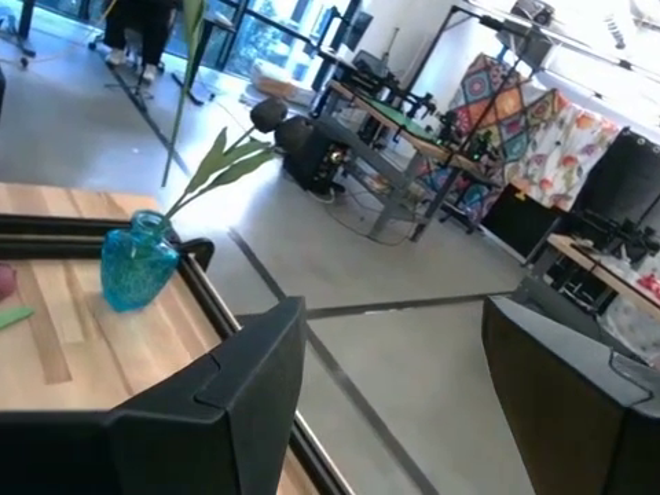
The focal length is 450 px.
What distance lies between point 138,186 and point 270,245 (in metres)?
0.813

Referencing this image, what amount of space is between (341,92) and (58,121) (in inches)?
85.60

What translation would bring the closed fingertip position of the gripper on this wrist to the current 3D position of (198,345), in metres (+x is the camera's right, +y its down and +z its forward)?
(-0.188, 0.109, 0.484)

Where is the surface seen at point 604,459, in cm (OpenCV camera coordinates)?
(4.0, 3.1, 6.2)

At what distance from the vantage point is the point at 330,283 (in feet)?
8.775

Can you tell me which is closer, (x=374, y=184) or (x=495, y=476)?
(x=495, y=476)

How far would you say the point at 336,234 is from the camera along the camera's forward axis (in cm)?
333.9

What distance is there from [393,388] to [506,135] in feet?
12.946

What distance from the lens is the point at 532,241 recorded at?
491.5 cm

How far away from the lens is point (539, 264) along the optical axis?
106.36 inches

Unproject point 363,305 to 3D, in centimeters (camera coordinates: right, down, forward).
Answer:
(20.2, 34.2, 262.4)

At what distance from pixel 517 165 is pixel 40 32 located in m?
4.886

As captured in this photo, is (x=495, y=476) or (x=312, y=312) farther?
(x=312, y=312)

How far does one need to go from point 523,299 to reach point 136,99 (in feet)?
11.010

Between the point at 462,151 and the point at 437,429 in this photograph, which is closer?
the point at 437,429

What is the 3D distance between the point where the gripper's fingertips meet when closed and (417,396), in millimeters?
2177

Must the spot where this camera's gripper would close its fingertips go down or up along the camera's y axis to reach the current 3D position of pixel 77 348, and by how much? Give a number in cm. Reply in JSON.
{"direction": "down", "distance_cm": 9.3}

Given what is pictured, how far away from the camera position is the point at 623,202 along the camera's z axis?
4.217m

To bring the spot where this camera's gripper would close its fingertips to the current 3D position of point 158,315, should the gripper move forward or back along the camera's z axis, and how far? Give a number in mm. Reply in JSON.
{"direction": "forward", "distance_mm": 498}

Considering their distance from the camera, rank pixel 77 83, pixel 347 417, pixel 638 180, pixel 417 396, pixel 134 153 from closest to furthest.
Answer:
pixel 347 417
pixel 417 396
pixel 134 153
pixel 77 83
pixel 638 180

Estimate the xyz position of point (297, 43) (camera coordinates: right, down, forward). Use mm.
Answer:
(-359, -2319, 5084)

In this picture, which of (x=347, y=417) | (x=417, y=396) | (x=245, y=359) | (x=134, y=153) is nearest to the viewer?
(x=245, y=359)

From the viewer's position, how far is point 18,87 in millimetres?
2998

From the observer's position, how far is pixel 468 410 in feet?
7.246

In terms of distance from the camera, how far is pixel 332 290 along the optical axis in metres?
2.620

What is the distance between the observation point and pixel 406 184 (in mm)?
3403

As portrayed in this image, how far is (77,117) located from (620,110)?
197.48 inches
